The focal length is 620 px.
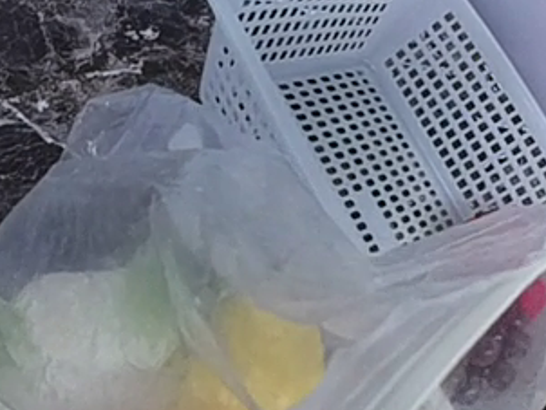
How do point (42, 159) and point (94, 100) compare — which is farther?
point (94, 100)

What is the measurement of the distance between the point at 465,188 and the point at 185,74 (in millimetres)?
251

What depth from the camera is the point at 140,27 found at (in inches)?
17.09

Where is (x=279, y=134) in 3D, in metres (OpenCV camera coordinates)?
(0.003, -0.036, 0.315)

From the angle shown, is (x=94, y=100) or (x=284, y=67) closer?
(x=94, y=100)

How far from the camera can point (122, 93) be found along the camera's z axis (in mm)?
399

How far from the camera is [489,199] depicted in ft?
1.638

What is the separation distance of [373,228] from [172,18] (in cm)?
22.0

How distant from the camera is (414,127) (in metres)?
0.528

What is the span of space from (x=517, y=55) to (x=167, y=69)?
1.732ft

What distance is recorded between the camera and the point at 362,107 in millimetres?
516

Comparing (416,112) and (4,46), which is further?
(416,112)

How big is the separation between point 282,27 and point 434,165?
0.598 ft

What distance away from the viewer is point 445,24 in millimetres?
497

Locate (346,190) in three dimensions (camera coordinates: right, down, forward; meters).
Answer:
(0.055, -0.011, 0.465)

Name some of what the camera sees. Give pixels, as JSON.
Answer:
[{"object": "zipper", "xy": [407, 394]}]

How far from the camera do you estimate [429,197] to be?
1.665ft

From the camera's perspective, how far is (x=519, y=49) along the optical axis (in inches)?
29.91
